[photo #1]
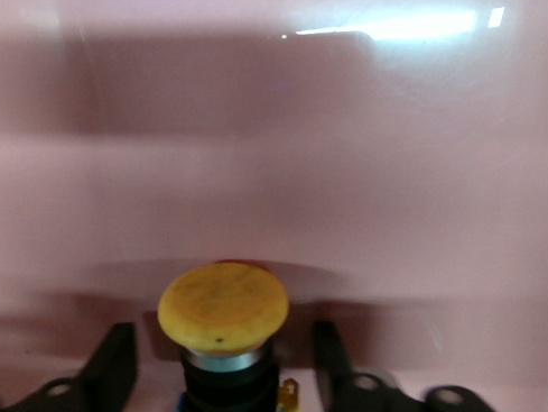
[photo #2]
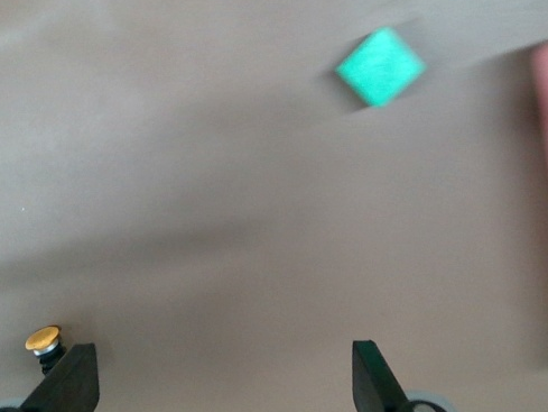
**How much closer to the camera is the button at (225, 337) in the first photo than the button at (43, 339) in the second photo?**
39.2 cm.

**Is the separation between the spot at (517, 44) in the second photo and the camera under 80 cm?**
Yes.

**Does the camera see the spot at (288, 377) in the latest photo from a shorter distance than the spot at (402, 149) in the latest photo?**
No.

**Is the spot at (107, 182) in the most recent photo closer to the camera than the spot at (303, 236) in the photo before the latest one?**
No.

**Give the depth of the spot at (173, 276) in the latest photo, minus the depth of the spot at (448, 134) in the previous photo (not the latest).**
36.7 cm.

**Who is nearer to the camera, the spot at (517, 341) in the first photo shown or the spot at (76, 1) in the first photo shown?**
The spot at (76, 1) in the first photo shown.

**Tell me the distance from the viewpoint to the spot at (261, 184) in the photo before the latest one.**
14.2 cm.

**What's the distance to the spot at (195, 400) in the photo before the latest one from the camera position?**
13.9 cm.

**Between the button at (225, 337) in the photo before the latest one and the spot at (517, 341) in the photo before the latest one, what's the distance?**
10.2 cm.

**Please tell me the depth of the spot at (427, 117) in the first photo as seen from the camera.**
13.1 cm.

